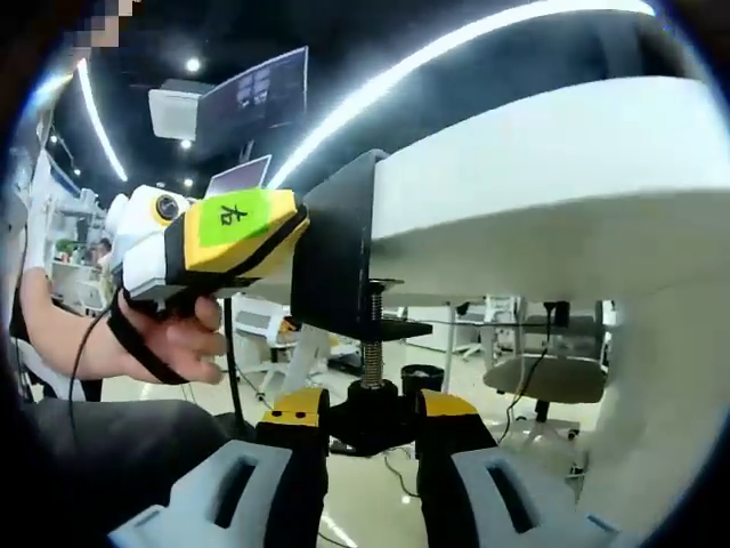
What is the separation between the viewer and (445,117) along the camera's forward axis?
246.9cm

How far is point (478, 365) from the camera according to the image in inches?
68.98

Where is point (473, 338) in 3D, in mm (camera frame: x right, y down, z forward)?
(920, 598, 2052)

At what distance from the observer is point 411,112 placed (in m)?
2.463

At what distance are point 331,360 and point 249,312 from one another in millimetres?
879

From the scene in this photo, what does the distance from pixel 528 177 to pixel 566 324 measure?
54.0 centimetres

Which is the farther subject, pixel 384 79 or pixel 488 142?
pixel 384 79

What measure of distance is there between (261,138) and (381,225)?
36.54 inches

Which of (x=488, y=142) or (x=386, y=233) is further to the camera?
(x=386, y=233)

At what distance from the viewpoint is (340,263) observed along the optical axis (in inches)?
2.80

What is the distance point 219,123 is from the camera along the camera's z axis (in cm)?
68.9

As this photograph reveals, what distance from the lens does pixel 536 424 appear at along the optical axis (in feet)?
2.274

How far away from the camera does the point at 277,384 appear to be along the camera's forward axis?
1423mm

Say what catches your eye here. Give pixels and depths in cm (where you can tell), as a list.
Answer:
- black knob (367, 412): 8.6 cm
- black clamp fixture (337, 257): 7.3 cm
- clamp screw (371, 347)
- white table (548, 194)

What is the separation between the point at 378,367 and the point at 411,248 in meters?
0.049

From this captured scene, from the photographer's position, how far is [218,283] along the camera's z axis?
99 mm

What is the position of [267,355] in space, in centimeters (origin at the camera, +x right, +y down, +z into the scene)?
(-75.5, 57.2, 150.3)

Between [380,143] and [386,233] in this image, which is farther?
[380,143]
